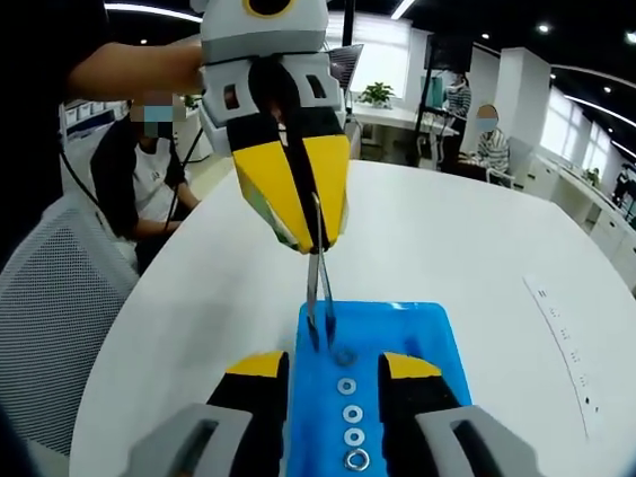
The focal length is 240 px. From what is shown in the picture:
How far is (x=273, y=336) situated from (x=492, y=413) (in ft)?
0.76

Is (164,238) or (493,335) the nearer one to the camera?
(493,335)

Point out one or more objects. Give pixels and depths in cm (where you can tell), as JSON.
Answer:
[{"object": "office chair", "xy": [31, 311]}, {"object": "tweezers", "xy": [312, 291]}, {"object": "container", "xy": [425, 345], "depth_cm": 18.5}]

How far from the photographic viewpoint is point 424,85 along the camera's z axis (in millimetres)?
1396

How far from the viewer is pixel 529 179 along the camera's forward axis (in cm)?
242.7

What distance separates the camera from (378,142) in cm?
295.1

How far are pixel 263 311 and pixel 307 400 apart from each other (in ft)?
0.34

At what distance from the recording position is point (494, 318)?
0.22m

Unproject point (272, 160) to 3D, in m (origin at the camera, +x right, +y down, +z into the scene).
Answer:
(-0.018, -0.031, 0.090)

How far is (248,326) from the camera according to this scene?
8.72 inches

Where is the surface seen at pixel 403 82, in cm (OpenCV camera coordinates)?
(135.9, -263.5, 318.9)

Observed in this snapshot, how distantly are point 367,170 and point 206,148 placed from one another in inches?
123.79

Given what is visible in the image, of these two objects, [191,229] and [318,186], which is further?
[191,229]

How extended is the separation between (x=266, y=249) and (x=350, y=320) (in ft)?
0.56

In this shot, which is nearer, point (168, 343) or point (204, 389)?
point (204, 389)

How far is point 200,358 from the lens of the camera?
18.6 cm

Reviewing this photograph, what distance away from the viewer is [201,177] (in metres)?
2.41

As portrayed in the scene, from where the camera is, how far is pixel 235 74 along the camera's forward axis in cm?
10.8
